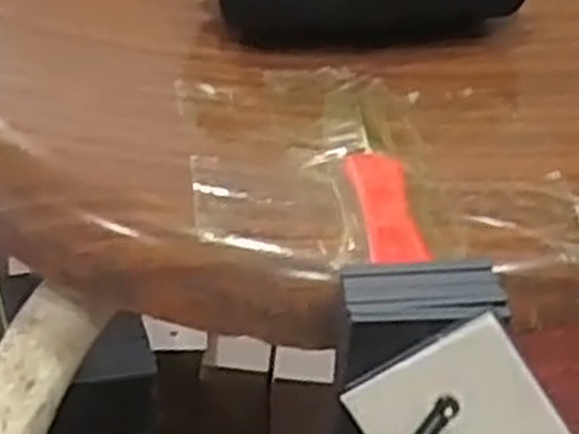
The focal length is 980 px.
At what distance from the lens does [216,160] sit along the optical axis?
26.0 cm

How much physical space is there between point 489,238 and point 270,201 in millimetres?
54

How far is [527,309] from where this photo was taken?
0.236 meters

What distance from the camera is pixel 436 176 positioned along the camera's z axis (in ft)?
0.884

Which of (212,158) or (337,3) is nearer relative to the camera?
(212,158)

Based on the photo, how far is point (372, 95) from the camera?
31.3 cm

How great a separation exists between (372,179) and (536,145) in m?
0.063

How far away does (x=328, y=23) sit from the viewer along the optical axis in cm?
35.4

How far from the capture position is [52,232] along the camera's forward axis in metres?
0.240

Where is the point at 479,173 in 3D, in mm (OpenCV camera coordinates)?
(52, -12, 271)

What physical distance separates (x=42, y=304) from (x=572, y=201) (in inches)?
5.56

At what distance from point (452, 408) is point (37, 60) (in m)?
0.177

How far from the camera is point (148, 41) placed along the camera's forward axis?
0.321m

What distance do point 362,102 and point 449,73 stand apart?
0.041 meters

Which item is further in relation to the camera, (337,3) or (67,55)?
(337,3)

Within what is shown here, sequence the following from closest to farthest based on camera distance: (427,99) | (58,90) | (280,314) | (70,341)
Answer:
(280,314)
(70,341)
(58,90)
(427,99)

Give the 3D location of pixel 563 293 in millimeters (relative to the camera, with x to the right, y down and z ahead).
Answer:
(66, 19, 238)

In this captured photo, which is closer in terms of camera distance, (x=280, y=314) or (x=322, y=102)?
(x=280, y=314)

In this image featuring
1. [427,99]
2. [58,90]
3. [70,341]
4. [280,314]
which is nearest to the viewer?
[280,314]

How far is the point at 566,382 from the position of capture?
0.616 metres

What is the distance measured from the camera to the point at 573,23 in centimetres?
35.6

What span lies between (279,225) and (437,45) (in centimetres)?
14.5

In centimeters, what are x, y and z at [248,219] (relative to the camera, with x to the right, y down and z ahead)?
(-1.0, 0.1, 23.5)
